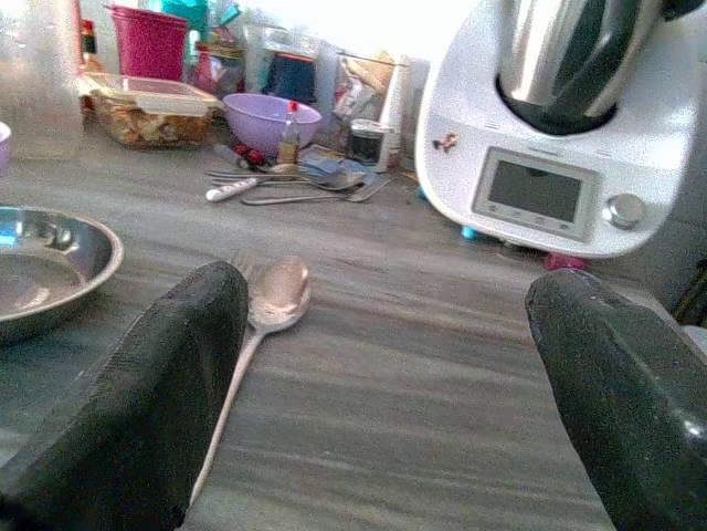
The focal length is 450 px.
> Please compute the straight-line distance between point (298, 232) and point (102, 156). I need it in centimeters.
My estimate is 26.1 centimeters.
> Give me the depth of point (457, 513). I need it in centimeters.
19.1 centimeters.
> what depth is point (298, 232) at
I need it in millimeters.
About 421 millimeters from the camera.
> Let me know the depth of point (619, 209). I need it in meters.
It's about 0.451 meters away.
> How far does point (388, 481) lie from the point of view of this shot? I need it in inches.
7.8 inches or so.
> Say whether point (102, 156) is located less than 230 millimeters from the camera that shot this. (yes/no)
No.
